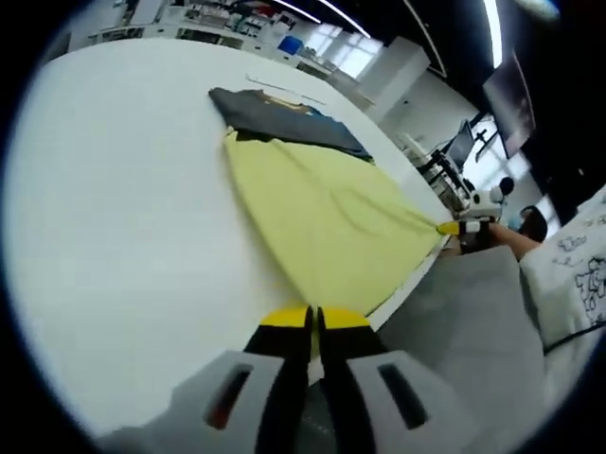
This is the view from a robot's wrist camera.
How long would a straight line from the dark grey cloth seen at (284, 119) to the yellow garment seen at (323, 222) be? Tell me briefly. Roughly 0.2 meters in a straight line.
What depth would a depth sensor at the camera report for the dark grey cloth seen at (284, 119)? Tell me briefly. Depth: 0.3 meters.
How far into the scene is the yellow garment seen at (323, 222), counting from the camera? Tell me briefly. Approximately 0.2 meters.
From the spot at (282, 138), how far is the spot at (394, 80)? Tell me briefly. Looks like 4.6 meters.
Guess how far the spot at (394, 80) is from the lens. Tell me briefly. Somewhere near 3.3 meters.
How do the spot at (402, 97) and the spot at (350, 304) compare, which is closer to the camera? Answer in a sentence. That would be the spot at (350, 304).
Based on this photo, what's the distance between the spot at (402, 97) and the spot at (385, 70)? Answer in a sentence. The distance is about 1.2 meters.
